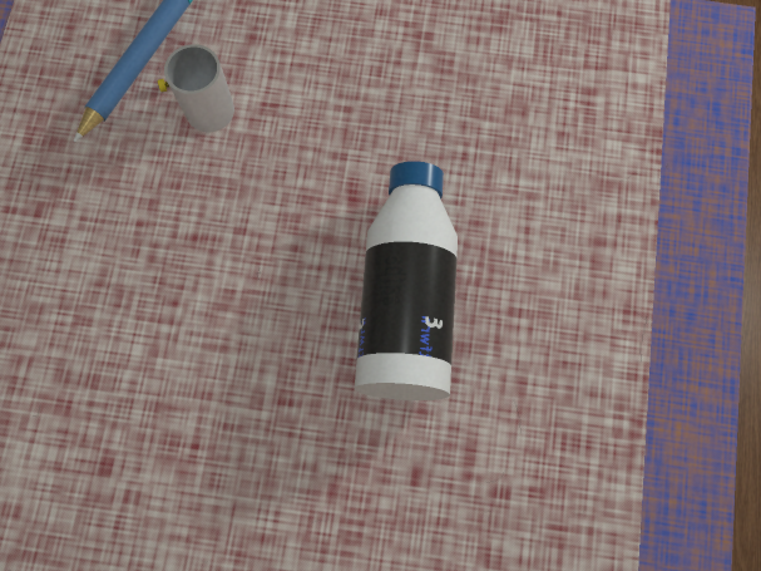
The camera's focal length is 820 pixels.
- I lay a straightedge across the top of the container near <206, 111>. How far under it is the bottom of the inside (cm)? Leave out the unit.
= 4.3
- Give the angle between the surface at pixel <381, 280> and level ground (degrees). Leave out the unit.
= 36
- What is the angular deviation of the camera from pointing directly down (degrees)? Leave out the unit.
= 17
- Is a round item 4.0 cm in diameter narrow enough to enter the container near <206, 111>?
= Nope.
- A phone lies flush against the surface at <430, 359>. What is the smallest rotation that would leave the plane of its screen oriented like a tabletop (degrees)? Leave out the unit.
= 33
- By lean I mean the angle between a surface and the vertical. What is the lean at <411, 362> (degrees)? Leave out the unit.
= 81
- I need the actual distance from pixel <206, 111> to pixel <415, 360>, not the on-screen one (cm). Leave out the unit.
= 19.3
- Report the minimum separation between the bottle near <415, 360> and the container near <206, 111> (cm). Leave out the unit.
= 10.6
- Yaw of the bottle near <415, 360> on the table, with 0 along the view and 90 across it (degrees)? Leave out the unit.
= 7
